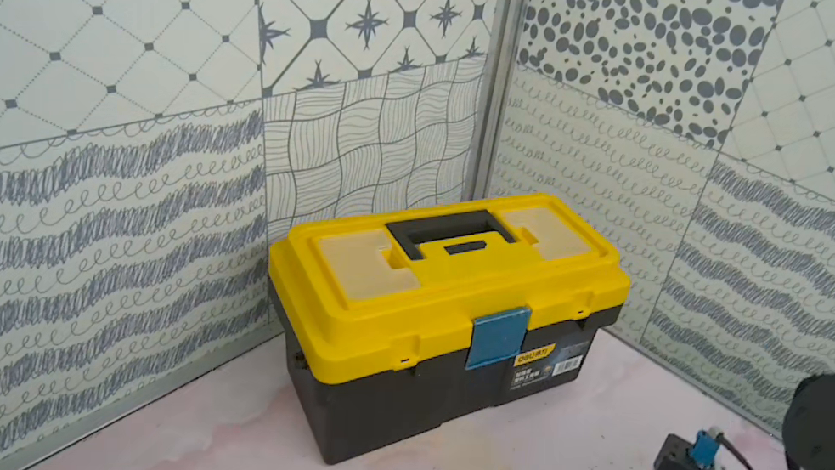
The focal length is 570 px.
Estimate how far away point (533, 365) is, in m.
0.648
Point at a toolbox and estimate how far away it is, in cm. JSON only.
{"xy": [447, 310], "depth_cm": 51.7}
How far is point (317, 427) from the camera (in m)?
0.564
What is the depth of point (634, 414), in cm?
70.1
